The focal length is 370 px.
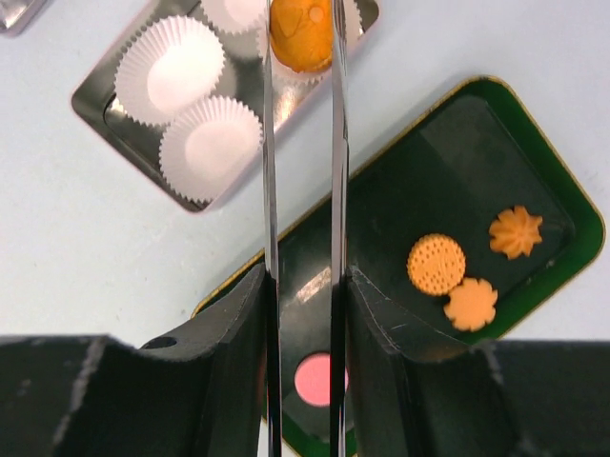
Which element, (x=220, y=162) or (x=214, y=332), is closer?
(x=214, y=332)

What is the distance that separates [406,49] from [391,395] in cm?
29.1

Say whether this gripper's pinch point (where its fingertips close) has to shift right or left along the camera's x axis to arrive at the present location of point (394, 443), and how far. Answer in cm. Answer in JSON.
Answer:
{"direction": "right", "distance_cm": 1.7}

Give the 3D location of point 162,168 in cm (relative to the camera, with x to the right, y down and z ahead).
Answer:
(-10.3, -4.3, 26.0)

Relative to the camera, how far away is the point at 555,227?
0.313 m

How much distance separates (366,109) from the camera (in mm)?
295

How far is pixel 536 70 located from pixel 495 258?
0.157m

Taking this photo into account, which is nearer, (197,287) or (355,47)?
(355,47)

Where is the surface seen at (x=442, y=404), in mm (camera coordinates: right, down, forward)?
(18, 23, 49)

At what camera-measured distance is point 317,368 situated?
307mm

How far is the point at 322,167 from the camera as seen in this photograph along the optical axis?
0.980 ft

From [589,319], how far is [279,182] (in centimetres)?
29.9

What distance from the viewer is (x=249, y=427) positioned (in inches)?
4.03

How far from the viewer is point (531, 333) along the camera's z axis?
1.072 feet

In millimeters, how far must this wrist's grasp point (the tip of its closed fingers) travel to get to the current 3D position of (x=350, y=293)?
31

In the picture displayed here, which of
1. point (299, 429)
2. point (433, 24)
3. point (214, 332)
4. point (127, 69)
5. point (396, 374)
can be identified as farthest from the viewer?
point (299, 429)

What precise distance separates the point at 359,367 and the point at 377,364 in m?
0.030

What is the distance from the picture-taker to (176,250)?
30.0cm

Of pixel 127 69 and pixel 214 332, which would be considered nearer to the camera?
pixel 214 332

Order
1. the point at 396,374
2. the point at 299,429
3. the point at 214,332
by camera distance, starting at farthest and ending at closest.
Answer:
1. the point at 299,429
2. the point at 214,332
3. the point at 396,374

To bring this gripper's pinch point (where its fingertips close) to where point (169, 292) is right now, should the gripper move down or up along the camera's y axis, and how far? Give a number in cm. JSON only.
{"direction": "down", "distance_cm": 3.4}

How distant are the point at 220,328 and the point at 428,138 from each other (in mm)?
261

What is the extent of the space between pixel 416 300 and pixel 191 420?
0.277 metres

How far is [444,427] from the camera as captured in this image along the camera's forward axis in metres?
0.049

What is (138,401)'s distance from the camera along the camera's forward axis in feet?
0.151

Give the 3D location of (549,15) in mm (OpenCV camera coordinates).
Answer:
(192, -172, 295)

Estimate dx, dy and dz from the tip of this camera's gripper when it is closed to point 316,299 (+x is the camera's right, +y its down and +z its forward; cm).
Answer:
(0.7, 4.0, 15.8)
